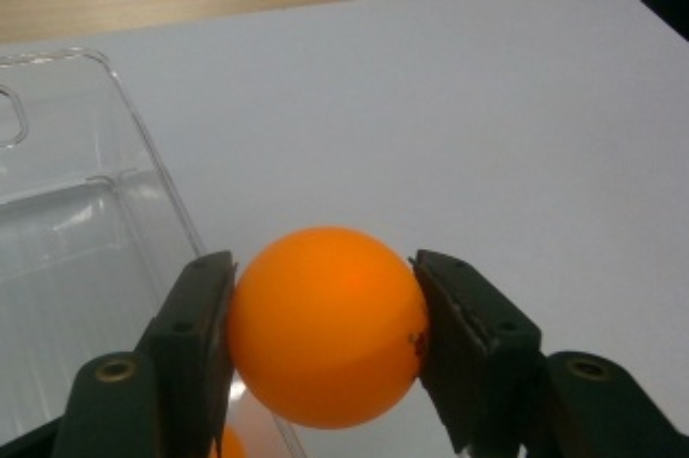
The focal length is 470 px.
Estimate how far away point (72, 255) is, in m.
0.222
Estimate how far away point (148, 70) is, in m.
0.289
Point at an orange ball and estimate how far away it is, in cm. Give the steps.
Pixel: (327, 317)
Opposite edges: (229, 327), (427, 327)
Size in the image = 427 - 229 = 198 px
Real size ≈ 3.6 cm
Depth = focal length · real size / size in the image = 470 · 3.6 / 198 = 8.5 cm
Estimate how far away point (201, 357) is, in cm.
7.3
